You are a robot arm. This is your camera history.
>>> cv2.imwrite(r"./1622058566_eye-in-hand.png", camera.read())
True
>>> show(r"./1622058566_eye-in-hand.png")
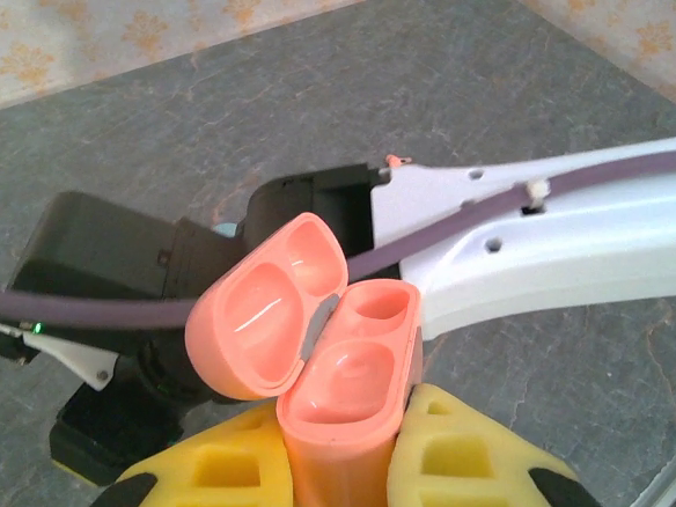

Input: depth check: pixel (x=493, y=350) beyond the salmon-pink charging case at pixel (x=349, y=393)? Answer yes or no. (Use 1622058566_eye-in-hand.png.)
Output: Yes.
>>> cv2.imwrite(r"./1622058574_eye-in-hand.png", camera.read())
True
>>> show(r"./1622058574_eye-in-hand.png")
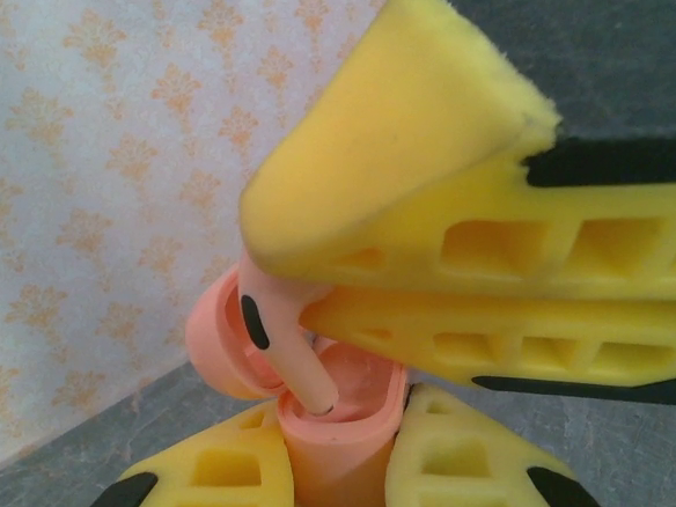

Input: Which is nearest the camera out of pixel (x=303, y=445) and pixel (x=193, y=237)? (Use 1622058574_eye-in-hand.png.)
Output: Pixel (x=303, y=445).
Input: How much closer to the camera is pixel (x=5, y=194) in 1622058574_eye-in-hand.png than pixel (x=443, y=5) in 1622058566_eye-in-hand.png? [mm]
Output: 316 millimetres.
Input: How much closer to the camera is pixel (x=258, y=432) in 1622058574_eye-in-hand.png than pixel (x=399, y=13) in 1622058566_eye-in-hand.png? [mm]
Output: 653 millimetres.
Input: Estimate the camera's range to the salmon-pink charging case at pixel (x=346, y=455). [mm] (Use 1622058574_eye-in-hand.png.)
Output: About 68 millimetres.
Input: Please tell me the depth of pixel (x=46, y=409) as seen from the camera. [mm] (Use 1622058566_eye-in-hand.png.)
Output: About 361 millimetres.
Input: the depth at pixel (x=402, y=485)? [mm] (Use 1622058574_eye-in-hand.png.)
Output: About 58 millimetres.
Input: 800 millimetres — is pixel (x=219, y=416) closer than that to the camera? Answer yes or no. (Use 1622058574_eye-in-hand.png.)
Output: Yes.
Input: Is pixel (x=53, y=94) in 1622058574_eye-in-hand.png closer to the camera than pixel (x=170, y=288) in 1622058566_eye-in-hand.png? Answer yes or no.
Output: No.
